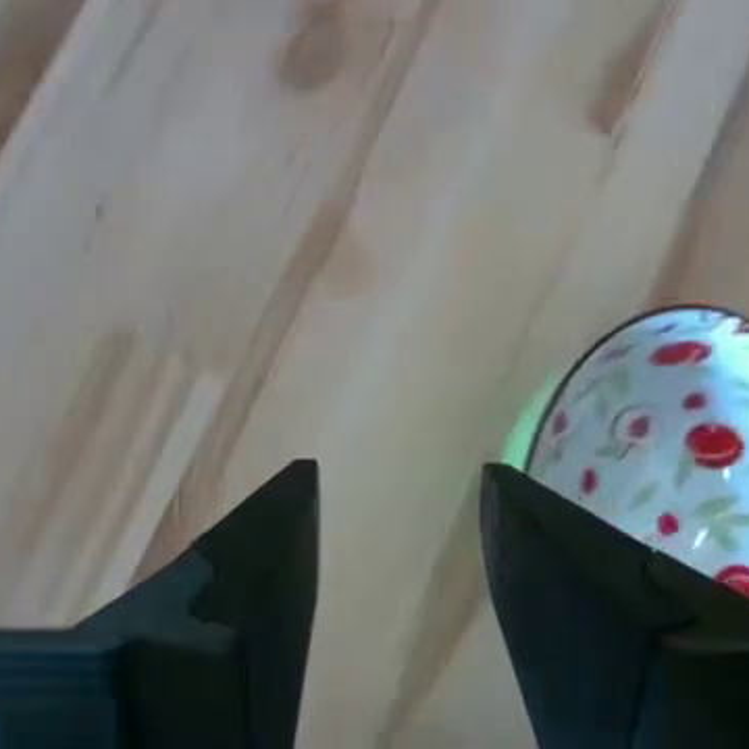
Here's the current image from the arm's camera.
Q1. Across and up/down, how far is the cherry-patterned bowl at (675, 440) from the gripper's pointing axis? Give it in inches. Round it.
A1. To center the cherry-patterned bowl at (675, 440) on the tool axis, the gripper moves 4 inches right and 2 inches down.

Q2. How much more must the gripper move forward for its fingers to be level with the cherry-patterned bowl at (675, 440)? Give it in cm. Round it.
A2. The remaining forward travel before the fingers are even with the cherry-patterned bowl at (675, 440) is 13 centimetres.

